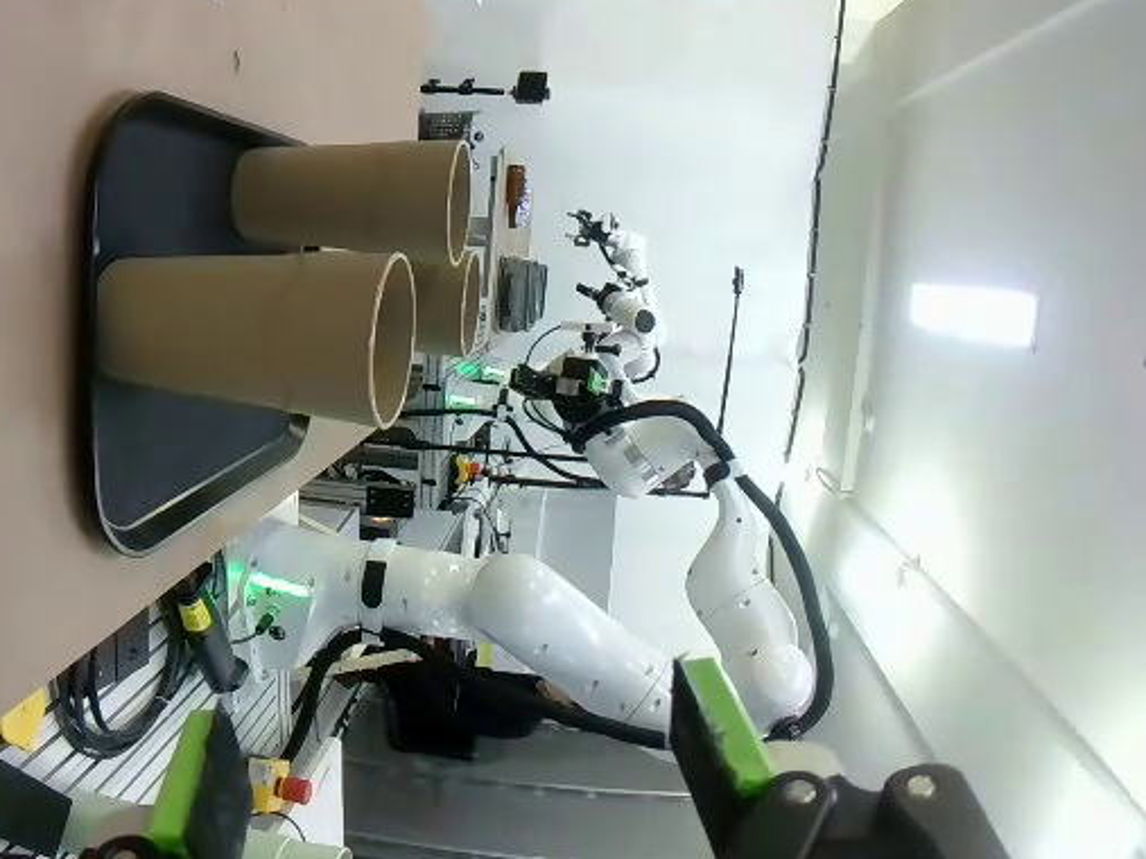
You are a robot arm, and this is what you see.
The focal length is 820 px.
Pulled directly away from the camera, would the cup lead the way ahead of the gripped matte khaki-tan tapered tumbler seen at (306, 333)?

yes

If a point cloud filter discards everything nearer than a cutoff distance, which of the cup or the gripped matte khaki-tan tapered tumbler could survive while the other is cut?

the cup

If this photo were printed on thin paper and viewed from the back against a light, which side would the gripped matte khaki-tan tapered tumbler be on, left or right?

right

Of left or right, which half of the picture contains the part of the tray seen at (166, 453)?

left

